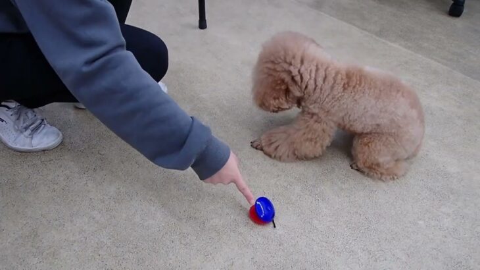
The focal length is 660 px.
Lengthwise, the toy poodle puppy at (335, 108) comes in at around 1.2 feet.
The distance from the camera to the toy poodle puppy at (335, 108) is 4.5 feet.
